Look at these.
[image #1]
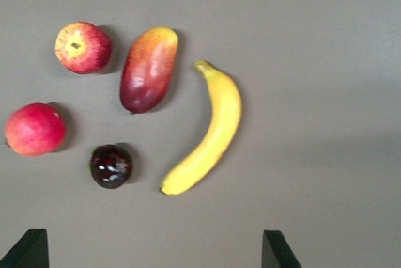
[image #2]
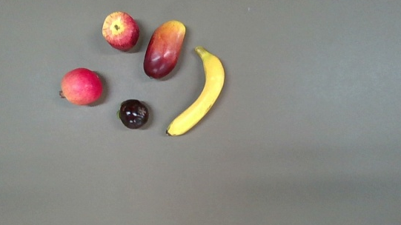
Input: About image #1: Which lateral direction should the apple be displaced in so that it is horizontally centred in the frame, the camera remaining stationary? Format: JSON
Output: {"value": "right"}
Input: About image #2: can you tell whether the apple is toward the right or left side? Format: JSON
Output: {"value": "left"}
